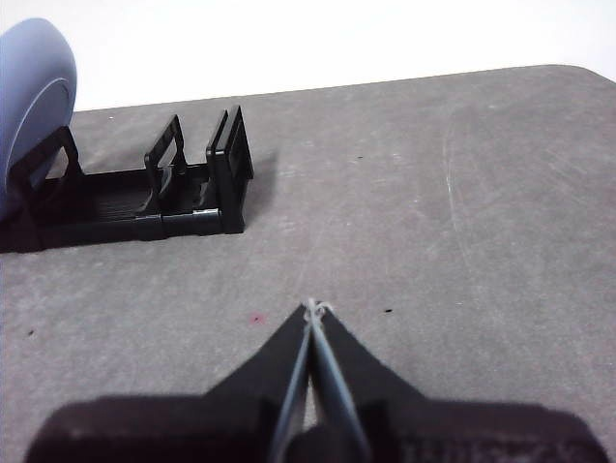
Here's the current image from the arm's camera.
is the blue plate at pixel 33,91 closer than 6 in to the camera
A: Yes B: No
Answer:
B: No
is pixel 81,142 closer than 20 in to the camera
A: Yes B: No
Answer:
B: No
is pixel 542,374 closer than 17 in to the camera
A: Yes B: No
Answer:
A: Yes
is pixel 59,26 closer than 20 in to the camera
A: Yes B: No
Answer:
B: No
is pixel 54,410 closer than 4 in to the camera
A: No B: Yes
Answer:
A: No
